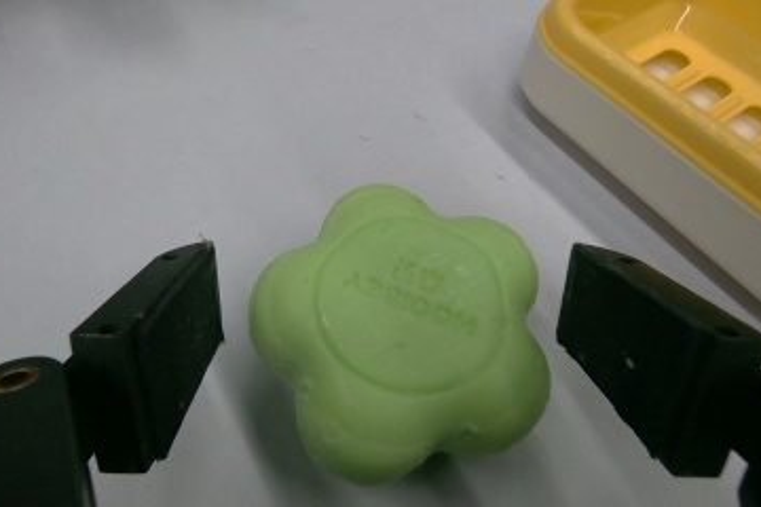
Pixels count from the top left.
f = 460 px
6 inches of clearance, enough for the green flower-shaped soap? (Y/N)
Y.

